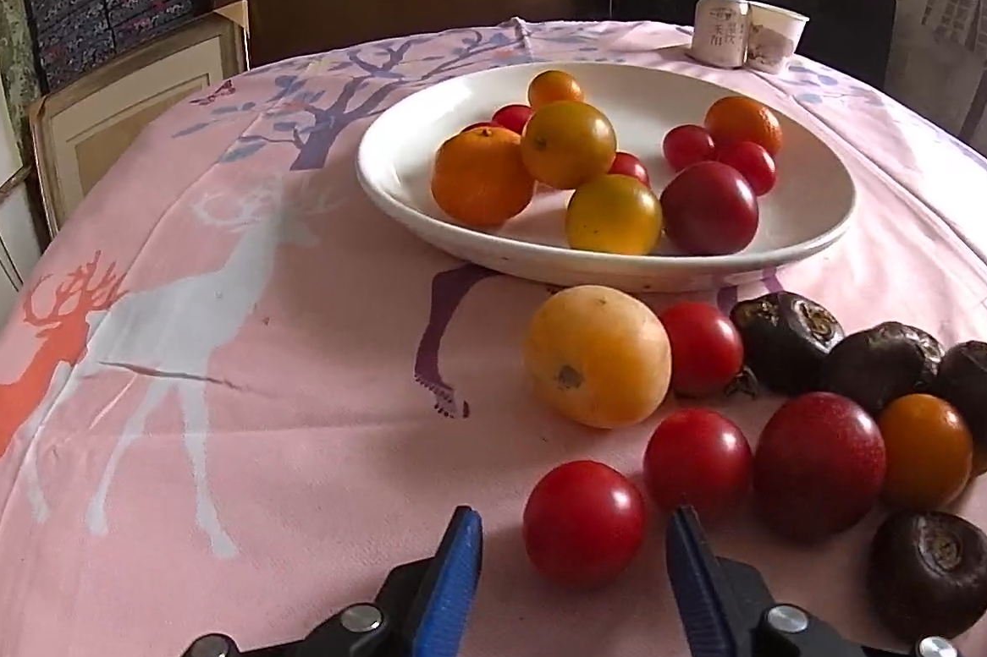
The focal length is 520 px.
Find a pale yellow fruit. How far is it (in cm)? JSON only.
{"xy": [598, 354], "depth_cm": 13.7}
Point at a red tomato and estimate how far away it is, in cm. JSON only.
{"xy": [585, 523], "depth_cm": 11.4}
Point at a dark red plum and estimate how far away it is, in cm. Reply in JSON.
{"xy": [819, 464], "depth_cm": 12.1}
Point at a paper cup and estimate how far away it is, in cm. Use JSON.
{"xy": [775, 33], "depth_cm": 46.6}
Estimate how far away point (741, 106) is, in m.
0.247
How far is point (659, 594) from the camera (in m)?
0.125
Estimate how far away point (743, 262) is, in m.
0.166
